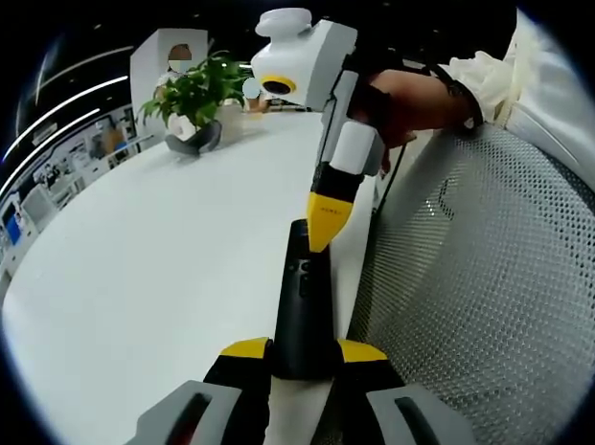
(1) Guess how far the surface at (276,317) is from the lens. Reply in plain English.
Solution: Approximately 13.7 cm.
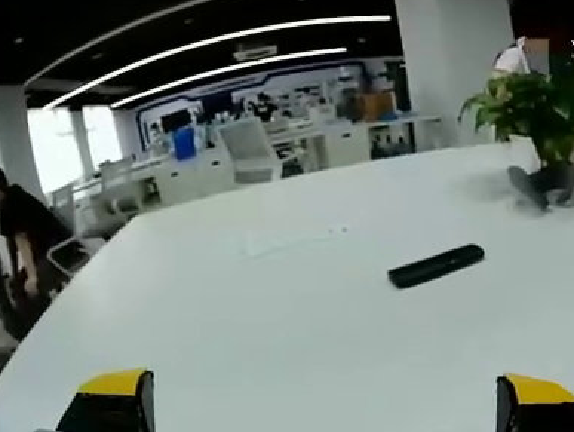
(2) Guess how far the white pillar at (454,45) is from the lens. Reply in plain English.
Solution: Approximately 233.4 cm.
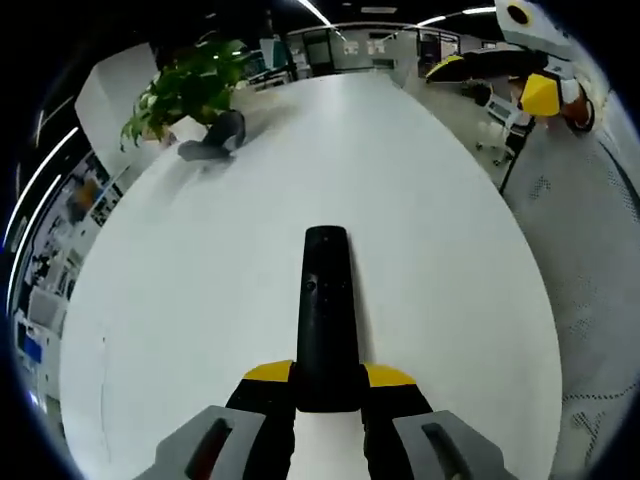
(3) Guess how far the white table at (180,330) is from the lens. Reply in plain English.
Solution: Approximately 17.2 cm.
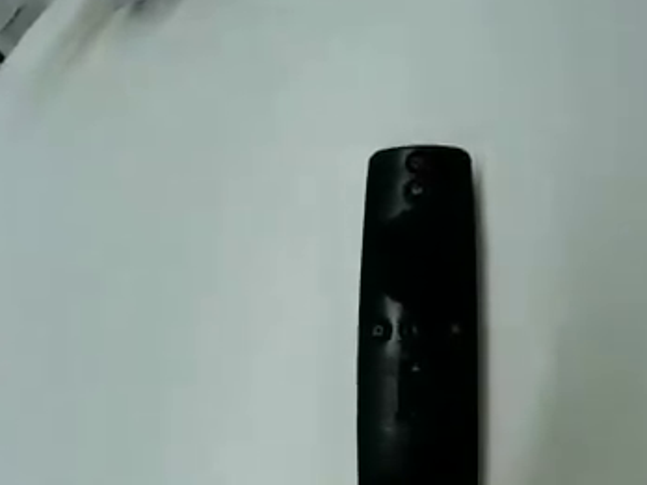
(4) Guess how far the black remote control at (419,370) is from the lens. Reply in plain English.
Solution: Approximately 10.4 cm.
